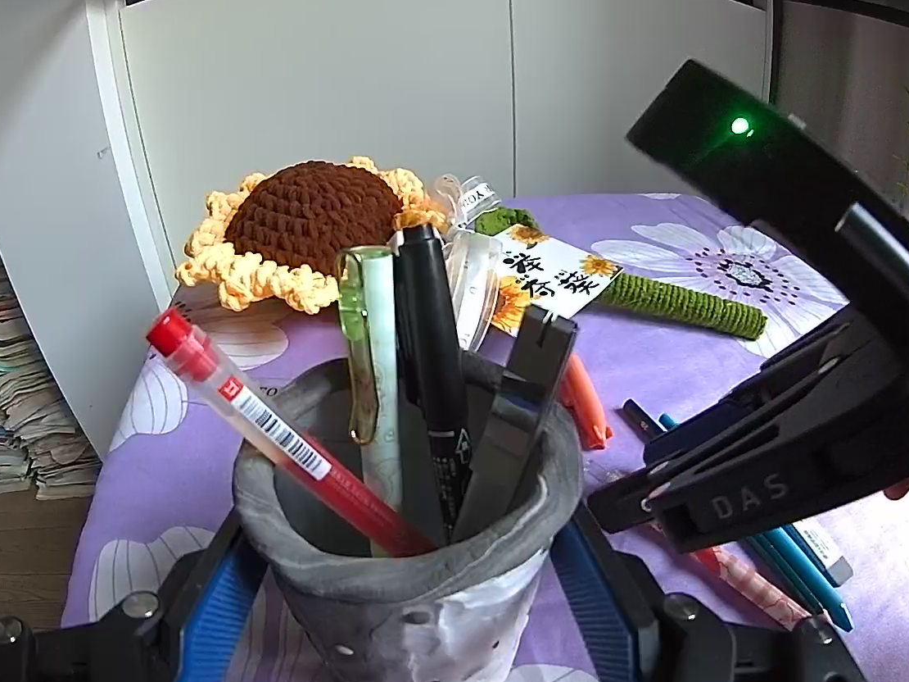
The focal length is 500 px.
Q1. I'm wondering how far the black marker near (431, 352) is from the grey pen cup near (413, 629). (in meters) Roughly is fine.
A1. 0.06m.

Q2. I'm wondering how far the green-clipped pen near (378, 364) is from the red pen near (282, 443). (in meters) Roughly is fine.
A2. 0.03m.

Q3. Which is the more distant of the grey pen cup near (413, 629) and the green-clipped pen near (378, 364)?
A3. The green-clipped pen.

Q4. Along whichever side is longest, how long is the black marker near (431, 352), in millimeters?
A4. 72mm.

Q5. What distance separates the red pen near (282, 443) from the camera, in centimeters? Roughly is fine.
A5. 10cm.

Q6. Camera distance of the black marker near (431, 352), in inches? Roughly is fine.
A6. 4in.

